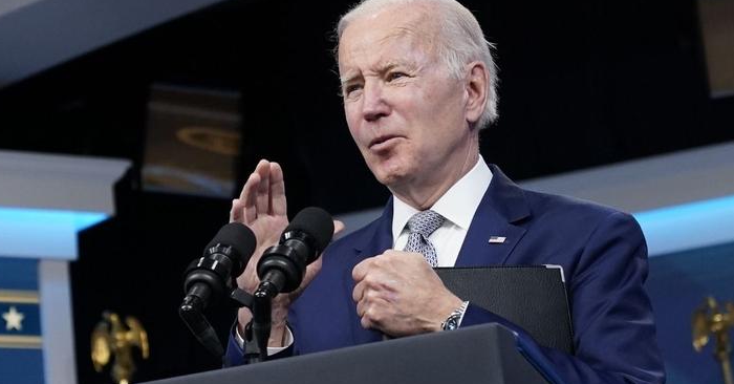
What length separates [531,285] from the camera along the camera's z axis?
411cm

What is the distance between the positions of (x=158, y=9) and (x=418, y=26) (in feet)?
19.3

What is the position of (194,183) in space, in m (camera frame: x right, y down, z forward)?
(-0.68, -0.04, 11.80)

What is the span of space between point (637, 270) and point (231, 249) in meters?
0.67

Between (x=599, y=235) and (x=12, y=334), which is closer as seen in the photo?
(x=599, y=235)

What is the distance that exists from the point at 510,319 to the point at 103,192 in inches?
268

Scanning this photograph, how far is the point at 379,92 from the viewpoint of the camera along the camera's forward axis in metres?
4.56

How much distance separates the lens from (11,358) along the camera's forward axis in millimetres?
10198

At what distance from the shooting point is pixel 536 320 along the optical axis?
4.11 meters

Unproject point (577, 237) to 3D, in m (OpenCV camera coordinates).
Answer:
(0.30, 0.07, 4.36)

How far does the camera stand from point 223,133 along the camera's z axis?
12.0m

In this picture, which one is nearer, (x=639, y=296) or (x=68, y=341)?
(x=639, y=296)

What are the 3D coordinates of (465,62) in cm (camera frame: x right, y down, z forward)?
(16, -21, 477)

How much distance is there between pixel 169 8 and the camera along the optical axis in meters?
10.5

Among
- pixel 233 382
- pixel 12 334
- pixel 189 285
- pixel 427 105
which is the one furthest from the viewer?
pixel 12 334

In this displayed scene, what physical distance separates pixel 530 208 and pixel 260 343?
0.92 m

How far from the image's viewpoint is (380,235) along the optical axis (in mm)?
4760

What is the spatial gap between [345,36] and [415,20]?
117 mm

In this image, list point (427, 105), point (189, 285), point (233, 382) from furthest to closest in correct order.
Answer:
point (427, 105) > point (189, 285) > point (233, 382)

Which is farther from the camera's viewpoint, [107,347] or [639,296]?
[107,347]

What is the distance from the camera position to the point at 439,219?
4.64m

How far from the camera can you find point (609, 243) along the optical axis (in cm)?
430

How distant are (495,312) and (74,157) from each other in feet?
22.0
